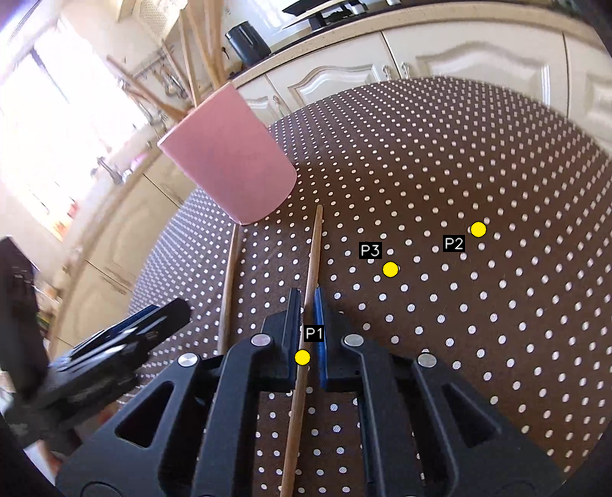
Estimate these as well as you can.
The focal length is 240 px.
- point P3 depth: 12.0 cm
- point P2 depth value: 10.3 cm
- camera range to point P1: 11.2 cm
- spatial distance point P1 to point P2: 11.7 cm
